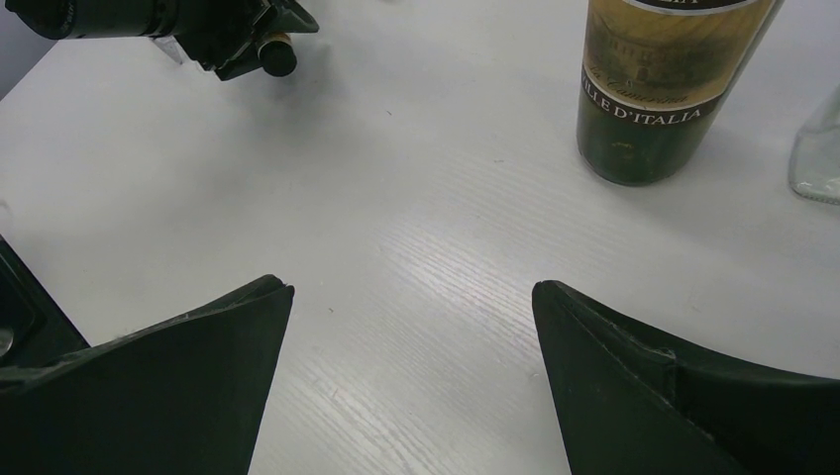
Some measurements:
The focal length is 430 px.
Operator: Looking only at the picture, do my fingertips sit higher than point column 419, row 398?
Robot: yes
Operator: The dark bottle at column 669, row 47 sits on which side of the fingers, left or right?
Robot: right
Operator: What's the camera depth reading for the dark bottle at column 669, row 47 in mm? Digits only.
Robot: 170
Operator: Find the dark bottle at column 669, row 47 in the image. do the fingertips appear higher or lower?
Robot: lower
